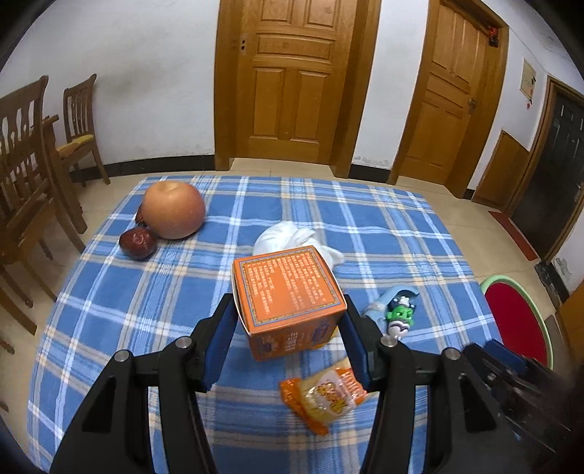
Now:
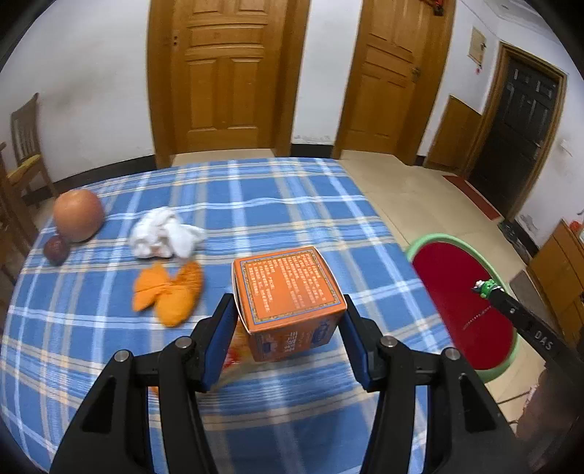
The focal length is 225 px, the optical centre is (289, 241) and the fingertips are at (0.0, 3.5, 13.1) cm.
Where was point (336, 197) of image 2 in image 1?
[430, 233]
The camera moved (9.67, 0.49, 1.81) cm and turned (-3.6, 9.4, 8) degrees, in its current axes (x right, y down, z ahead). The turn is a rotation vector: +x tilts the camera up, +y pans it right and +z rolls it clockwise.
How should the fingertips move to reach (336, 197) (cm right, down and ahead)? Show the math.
In image 1: (430, 233)
Lens distortion: too large to triangulate
Estimated depth ≈ 30.9 cm
Right of the camera ≈ 6.6 cm
Down from the camera ≈ -6.3 cm
Offset = (right, down, depth) - fingertips = (6.6, -6.3, 30.9) - (0.0, 3.5, 13.1) = (6.6, -9.8, 17.8) cm
Would the fingertips close on that exact spot? no
